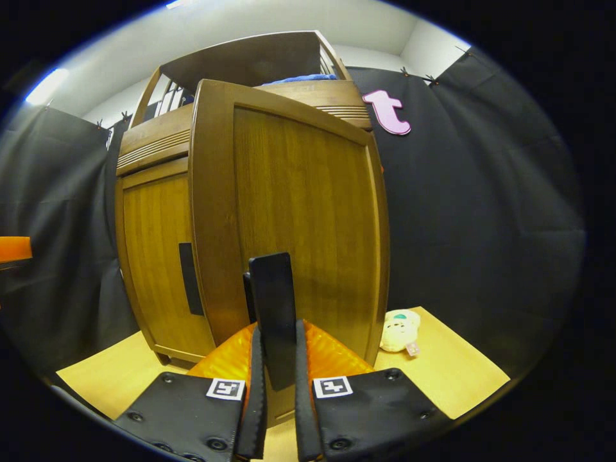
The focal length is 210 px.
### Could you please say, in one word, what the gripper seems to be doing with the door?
Opening

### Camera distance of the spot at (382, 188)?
0.338 m

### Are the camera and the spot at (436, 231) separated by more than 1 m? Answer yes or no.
no

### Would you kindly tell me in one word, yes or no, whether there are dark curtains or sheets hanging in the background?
Yes

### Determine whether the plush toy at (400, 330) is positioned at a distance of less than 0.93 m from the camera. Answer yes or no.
yes

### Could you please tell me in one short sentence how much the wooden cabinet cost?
I can't tell the cabinet's price from this photo.

